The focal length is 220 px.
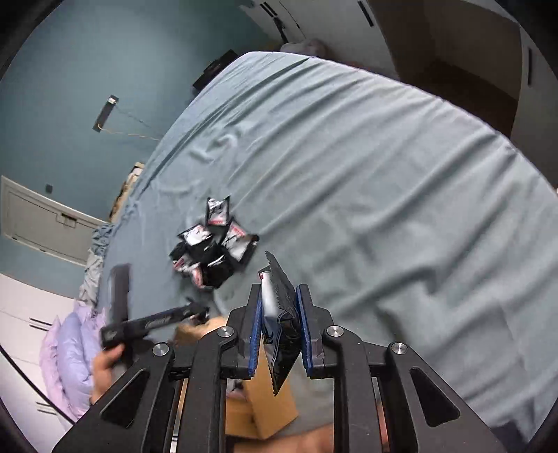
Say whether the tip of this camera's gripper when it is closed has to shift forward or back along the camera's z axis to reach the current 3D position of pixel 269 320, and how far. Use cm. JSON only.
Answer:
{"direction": "back", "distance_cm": 2.7}

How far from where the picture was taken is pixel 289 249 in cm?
26.0

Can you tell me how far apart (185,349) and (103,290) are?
1230 mm

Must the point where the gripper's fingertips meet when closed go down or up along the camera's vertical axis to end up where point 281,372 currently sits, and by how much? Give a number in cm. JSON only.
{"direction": "down", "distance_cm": 3.2}

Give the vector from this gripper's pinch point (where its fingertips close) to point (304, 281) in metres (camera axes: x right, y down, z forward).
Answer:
(0.027, 0.013, 0.105)

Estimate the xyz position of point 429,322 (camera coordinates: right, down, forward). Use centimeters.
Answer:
(13.0, 7.5, 14.2)

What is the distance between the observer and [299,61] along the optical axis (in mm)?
382

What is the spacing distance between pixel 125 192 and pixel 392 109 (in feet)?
6.051

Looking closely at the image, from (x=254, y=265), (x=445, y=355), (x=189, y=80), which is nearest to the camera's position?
(x=445, y=355)

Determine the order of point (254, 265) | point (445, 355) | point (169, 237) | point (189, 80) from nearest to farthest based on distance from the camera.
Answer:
point (445, 355)
point (254, 265)
point (169, 237)
point (189, 80)

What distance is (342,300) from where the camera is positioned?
0.664 ft

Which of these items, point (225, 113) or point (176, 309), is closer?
point (176, 309)

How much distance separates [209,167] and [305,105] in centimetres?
24.4

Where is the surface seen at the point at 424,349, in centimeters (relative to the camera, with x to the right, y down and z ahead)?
(12.7, 9.9, 13.8)

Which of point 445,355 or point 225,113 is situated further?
point 225,113

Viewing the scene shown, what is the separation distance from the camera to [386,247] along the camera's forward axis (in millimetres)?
189

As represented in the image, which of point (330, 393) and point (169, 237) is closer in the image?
point (330, 393)

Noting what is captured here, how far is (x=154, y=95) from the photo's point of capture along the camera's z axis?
4.081 feet

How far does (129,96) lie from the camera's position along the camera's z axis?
1.126 m

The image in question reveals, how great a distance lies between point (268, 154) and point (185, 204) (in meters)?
0.239

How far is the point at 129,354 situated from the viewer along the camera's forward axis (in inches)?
7.45

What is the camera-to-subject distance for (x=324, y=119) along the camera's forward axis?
28.5 centimetres

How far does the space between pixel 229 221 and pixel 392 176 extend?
24.3cm

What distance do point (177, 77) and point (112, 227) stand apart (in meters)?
1.257

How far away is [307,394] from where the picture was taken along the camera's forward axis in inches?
7.73

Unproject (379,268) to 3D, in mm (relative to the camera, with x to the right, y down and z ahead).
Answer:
(95, 31, 188)

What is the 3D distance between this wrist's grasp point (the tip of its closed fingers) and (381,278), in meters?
0.109
